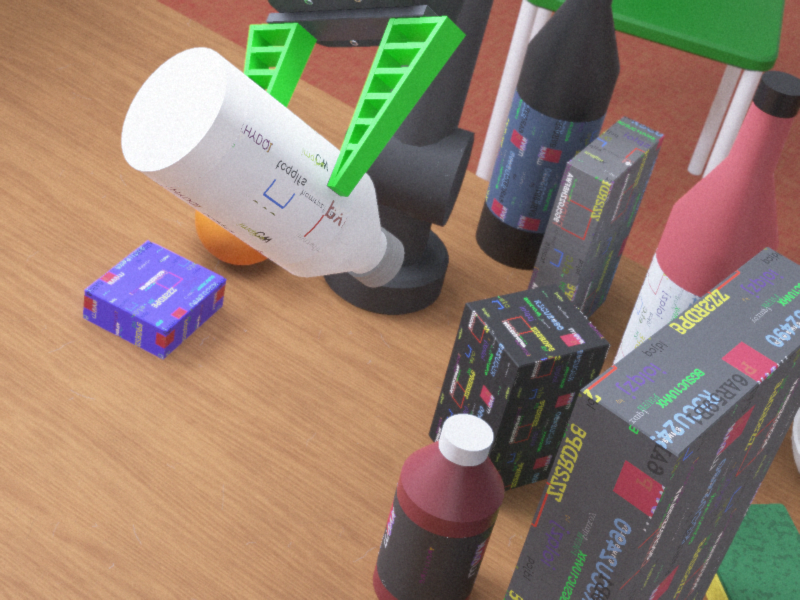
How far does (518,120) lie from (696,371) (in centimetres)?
48.9

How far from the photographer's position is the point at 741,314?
72.8 centimetres

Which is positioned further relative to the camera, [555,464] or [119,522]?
[119,522]

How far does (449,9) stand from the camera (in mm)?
698

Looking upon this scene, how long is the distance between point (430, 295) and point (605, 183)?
183 millimetres

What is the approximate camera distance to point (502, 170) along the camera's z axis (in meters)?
1.169

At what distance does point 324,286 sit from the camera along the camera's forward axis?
1.139 m

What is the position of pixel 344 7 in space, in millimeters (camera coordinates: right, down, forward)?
(-28, -147, 712)

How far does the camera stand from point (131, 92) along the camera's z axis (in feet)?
4.286

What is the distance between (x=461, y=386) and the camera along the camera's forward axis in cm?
97.4

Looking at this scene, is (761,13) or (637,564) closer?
(637,564)

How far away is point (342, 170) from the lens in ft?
2.195

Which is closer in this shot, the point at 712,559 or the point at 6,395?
the point at 712,559

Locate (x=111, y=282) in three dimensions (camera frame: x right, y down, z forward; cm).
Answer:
(-21.4, -1.3, 104.8)

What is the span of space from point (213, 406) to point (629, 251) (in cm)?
169.2

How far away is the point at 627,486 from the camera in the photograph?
0.662 meters

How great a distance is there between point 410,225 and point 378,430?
6.68 inches

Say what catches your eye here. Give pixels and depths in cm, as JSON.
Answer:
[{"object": "bottle", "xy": [255, 170], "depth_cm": 64.0}]
